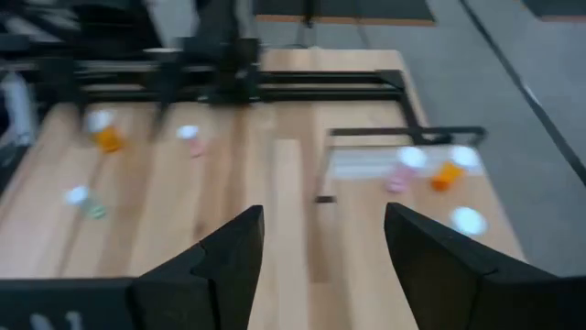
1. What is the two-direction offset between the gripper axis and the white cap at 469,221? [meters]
0.146 to the right, 0.086 down
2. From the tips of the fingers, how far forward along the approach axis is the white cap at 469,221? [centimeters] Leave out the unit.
13.9
